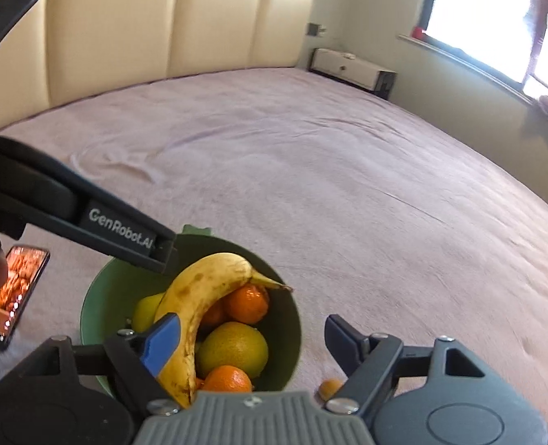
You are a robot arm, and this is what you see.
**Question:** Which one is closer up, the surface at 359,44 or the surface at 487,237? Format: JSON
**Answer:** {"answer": "surface at 487,237"}

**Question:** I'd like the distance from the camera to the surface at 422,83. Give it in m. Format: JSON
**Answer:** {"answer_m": 1.86}

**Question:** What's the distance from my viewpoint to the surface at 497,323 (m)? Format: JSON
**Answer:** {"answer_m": 0.40}

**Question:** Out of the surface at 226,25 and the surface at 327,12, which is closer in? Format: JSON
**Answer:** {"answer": "surface at 226,25"}

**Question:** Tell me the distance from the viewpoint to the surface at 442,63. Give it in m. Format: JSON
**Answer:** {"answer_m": 1.72}

